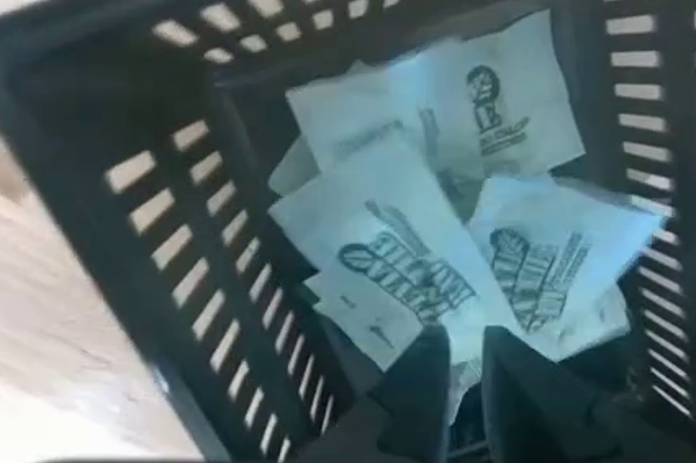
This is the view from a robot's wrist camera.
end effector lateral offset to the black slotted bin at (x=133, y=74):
Left by 5.4 cm
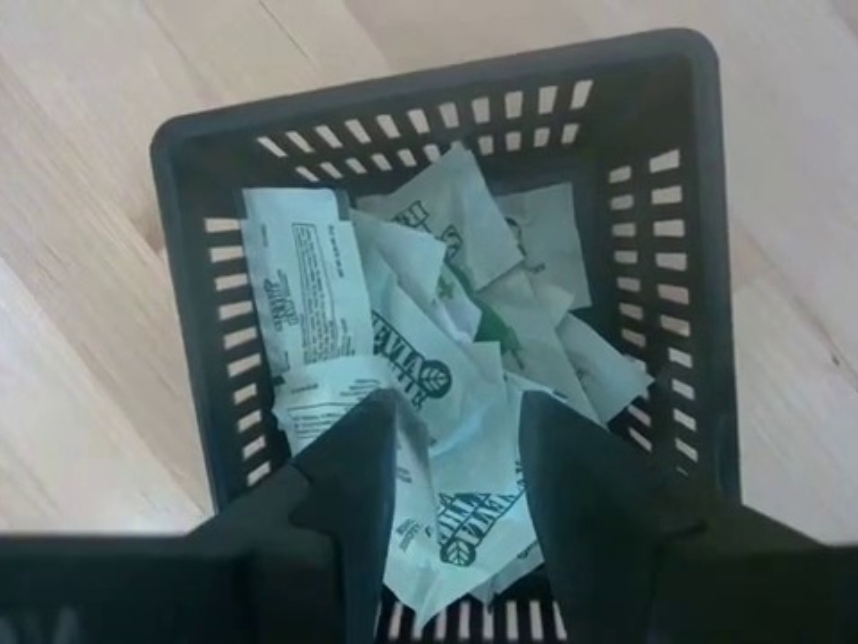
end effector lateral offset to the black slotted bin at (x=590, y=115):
Right by 3.3 cm
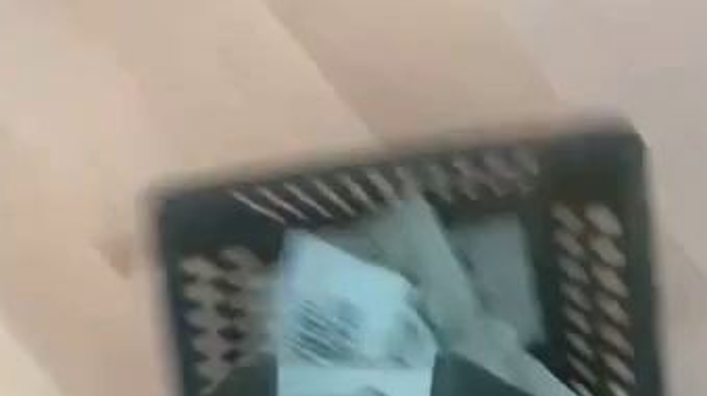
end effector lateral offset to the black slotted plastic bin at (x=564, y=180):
Right by 6.1 cm
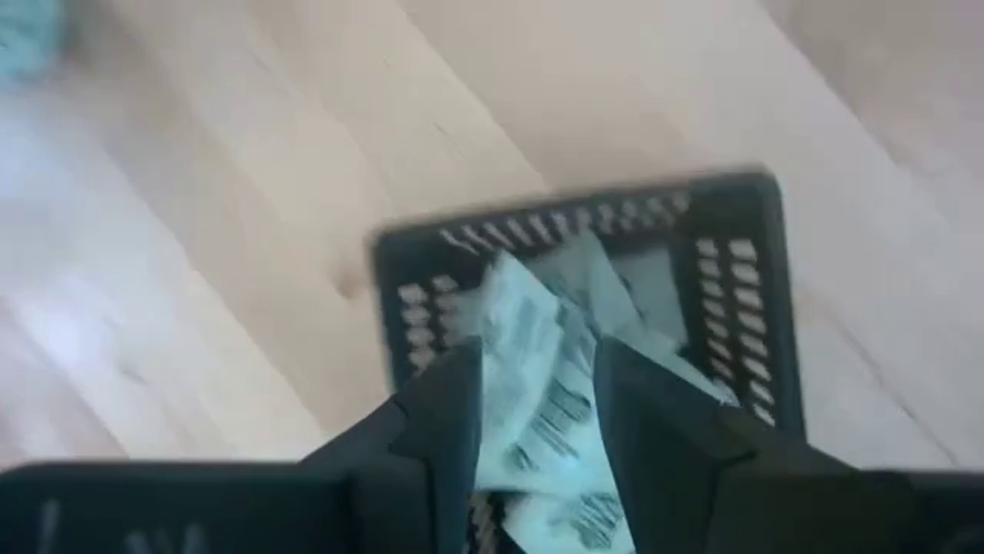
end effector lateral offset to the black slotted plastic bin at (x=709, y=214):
Right by 5.6 cm
